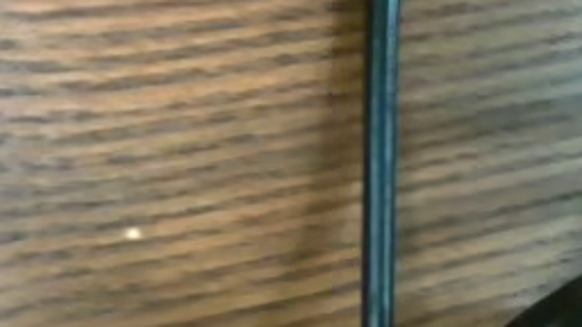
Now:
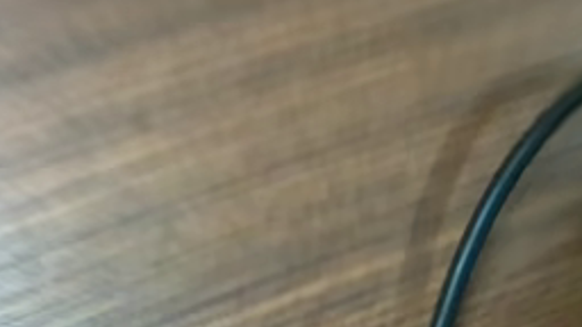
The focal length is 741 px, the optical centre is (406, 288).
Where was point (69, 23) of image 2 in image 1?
out of view
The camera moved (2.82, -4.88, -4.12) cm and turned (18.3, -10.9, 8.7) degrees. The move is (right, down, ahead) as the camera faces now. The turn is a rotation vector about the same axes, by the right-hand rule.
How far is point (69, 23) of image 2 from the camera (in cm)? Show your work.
Same point in image 1: out of view, so can't triangulate
Estimated depth ≈ 11.5 cm
